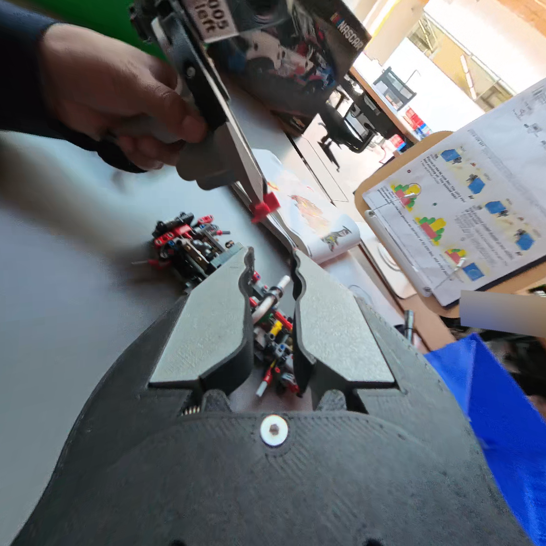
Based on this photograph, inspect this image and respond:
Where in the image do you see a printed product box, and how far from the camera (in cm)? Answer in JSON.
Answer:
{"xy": [295, 53], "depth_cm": 57.2}

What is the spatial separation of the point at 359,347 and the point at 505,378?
49.2 centimetres

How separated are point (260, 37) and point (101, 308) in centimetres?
70.5

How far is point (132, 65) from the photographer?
0.16 m

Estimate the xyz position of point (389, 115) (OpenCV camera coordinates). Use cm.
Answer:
(78.9, -106.8, 155.2)

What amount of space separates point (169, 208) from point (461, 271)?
0.53m

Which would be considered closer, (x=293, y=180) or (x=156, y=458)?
(x=156, y=458)

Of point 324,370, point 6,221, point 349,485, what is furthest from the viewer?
point 6,221

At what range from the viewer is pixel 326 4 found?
507mm

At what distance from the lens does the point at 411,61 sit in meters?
4.97

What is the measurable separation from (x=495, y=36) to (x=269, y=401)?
7508mm

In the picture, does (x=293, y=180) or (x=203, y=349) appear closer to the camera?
(x=203, y=349)

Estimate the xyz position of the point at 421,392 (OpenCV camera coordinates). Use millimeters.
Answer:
(40, 32, 61)

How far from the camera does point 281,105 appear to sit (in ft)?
2.17

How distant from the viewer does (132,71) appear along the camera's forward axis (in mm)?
159

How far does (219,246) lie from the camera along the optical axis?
0.26 metres

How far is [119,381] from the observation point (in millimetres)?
63

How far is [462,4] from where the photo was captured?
4.56 m
